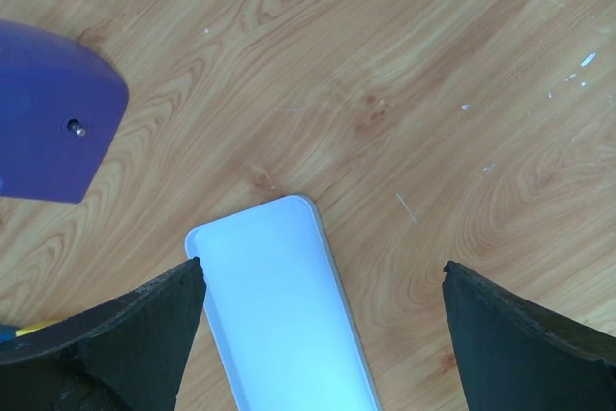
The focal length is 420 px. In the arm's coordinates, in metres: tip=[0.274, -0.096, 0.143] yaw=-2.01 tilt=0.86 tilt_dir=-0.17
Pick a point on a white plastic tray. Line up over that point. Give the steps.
White plastic tray: pixel (284, 331)
Where the gripper would land: (380, 233)
Error right in the picture ≈ -0.066 m
Error up in the picture ≈ -0.073 m
Picture right, in the arm's axes = (cos(yaw), sin(yaw)) = (cos(-2.01), sin(-2.01)) = (-0.425, -0.905)
Picture up, in the arm's axes = (-sin(yaw), cos(yaw)) = (0.905, -0.425)
Move = error right * picture right + error up * picture up = -0.066 * (-0.425, -0.905) + (-0.073) * (0.905, -0.425) = (-0.038, 0.091) m
Target = tip + move = (0.274, -0.096) + (-0.038, 0.091) = (0.236, -0.005) m
Distance to move = sqrt((-0.038)^2 + 0.091^2) = 0.099 m
Already lined up (within 0.02 m)? 0.099 >= 0.02, so no
